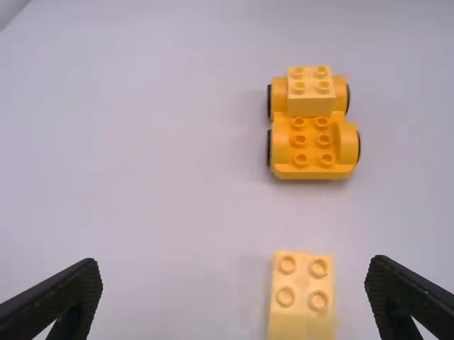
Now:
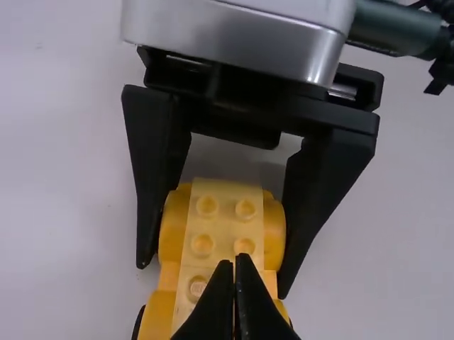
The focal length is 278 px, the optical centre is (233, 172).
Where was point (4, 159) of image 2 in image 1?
[151, 91]
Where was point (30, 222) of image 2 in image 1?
[174, 117]
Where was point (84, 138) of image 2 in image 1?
[191, 75]
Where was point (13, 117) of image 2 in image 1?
[148, 71]
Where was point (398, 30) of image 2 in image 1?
moved
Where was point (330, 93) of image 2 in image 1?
out of view
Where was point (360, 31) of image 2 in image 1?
moved
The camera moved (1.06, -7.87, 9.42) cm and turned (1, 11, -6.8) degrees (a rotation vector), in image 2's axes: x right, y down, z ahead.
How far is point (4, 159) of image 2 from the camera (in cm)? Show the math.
In image 1: (151, 91)
Lens distortion: small
With the camera's turn undone = (151, 91) rotated by (-1, -11, 6.8) degrees = (101, 77)
Parallax in x = 101 - 4 = 97 px
Pixels from centre = 101 - 233 = -132 px
Depth = (focal length * move right - pixels from centre * move ahead) / parallax = (278 * 1.06 - (-132) * 9.42) / 97 = (294.68 - (-1243.44)) / 97 = 1538.12 / 97 = 15.9 cm
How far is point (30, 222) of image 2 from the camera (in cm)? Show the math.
In image 1: (174, 117)
Lens distortion: small
With the camera's turn undone = (174, 117) rotated by (-1, -11, 6.8) degrees = (123, 109)
Parallax in y = 109 - 222 = -113 px
Pixels from centre = 109 - 172 = -63 px
Depth = (focal length * move down - pixels from centre * move ahead) / parallax = (278 * (-7.87) - (-63) * 9.42) / (-113) = (-2187.86 - (-593.46)) / (-113) = -1594.4 / (-113) = 14.1 cm
